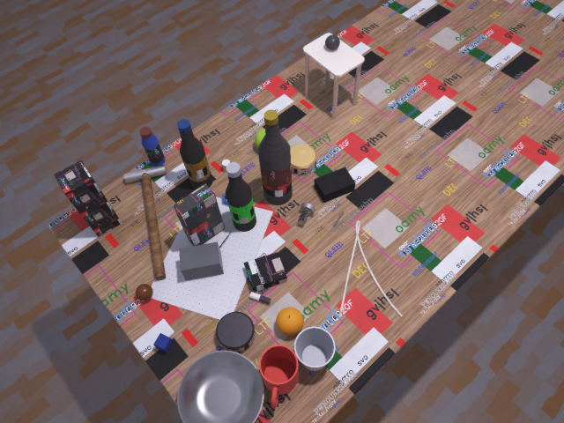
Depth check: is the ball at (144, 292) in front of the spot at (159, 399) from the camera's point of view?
yes

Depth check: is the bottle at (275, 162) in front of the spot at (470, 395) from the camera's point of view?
yes

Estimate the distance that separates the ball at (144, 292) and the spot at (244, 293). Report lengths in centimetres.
23.1

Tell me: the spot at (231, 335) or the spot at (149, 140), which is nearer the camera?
spot at (231, 335)

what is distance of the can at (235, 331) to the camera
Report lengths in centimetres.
104.1

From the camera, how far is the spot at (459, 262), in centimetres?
114.4

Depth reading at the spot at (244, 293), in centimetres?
112.7

